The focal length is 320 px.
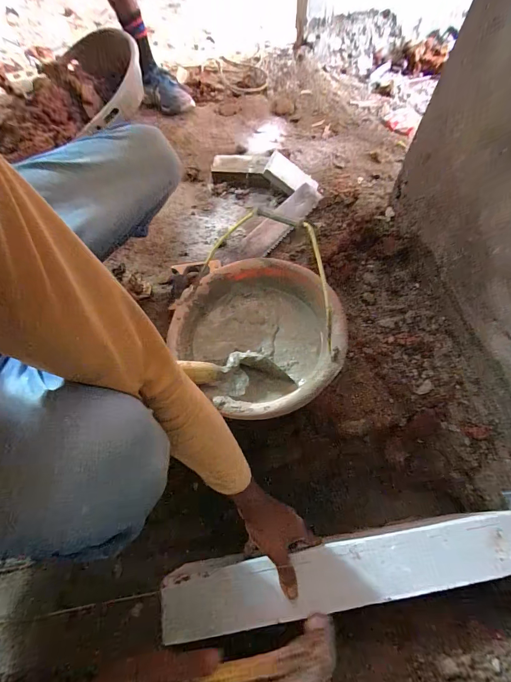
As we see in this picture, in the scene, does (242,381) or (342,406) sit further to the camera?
(342,406)

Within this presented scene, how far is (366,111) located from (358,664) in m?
1.47

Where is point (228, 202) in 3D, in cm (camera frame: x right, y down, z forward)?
(-7.5, -38.9, 90.9)

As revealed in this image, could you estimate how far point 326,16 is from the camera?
3.803 ft

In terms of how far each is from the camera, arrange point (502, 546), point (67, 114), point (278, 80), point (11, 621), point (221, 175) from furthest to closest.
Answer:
point (278, 80)
point (67, 114)
point (221, 175)
point (11, 621)
point (502, 546)

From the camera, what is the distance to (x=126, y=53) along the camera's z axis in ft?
2.99

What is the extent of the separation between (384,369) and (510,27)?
0.57 metres

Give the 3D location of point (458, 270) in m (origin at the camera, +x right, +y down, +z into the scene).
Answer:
(0.404, -0.139, 0.644)

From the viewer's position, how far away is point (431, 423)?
65.2 cm

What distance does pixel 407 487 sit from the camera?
680mm

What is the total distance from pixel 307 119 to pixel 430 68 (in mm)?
543

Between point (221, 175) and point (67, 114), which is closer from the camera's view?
point (221, 175)

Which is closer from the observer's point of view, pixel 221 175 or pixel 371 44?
pixel 221 175

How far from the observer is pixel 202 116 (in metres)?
1.08

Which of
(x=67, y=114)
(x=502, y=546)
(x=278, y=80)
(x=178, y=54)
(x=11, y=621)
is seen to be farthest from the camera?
(x=178, y=54)

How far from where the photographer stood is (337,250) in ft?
2.72

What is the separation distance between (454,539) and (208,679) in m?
0.39

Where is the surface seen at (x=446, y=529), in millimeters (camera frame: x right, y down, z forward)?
(299, 295, 506)

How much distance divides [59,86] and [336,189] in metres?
0.90

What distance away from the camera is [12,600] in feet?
2.00

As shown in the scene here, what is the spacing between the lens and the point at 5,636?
0.59 metres

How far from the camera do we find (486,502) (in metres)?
0.60

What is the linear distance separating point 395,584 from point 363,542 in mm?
62
